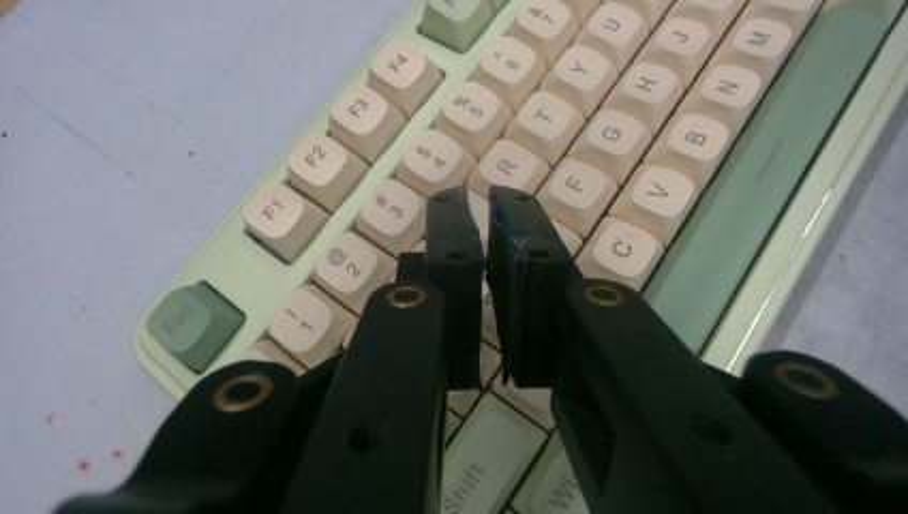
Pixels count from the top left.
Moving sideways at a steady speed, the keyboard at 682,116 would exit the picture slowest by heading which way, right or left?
left
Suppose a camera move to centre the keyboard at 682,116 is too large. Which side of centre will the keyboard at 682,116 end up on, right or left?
left
